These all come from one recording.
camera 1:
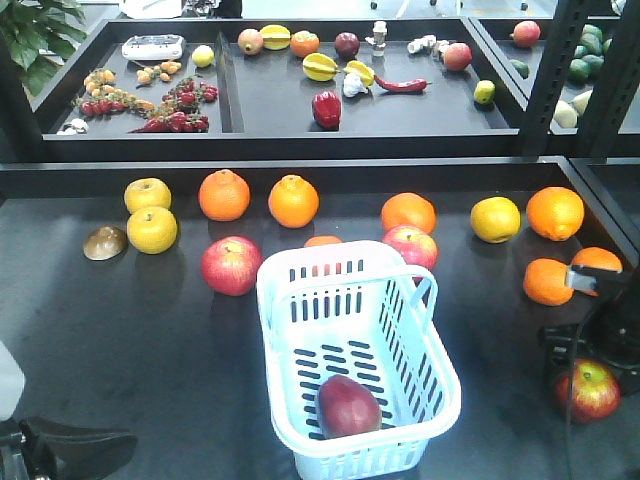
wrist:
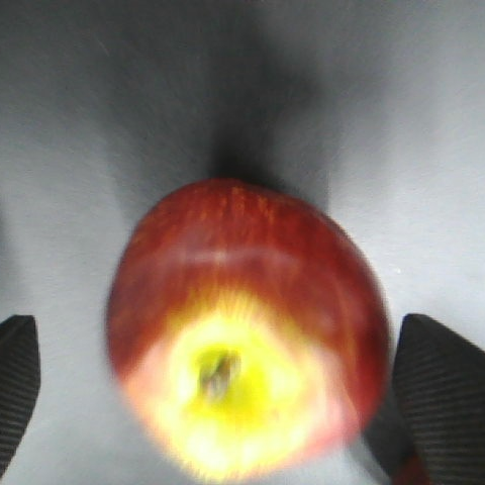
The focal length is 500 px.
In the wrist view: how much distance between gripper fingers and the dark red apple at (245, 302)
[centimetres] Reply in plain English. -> The gap from the gripper tips to the dark red apple at (245, 302) is around 2.4 cm.
